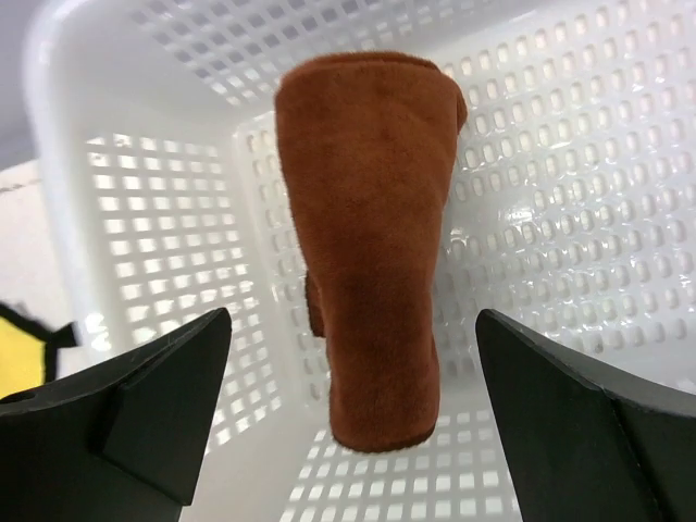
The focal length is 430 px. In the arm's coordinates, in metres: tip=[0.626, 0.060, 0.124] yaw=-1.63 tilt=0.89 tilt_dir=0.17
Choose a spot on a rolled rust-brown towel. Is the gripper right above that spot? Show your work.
Rolled rust-brown towel: pixel (370, 249)
Spot straight below the gripper: (374, 309)
Error right in the picture ≈ -0.001 m
Error up in the picture ≈ 0.025 m
Picture right, in the arm's axes = (cos(yaw), sin(yaw)) = (cos(-1.63), sin(-1.63)) = (-0.059, -0.998)
Picture up, in the arm's axes = (-sin(yaw), cos(yaw)) = (0.998, -0.059)
Move = error right · picture right + error up · picture up = -0.001 · (-0.059, -0.998) + 0.025 · (0.998, -0.059) = (0.025, 0.000) m
Target = tip + move = (0.626, 0.060) + (0.025, 0.000) = (0.651, 0.060) m
Distance to move = √(0.025² + 0.000²) = 0.025 m
Lined up (within 0.02 m)? 0.025 ≥ 0.02, so no
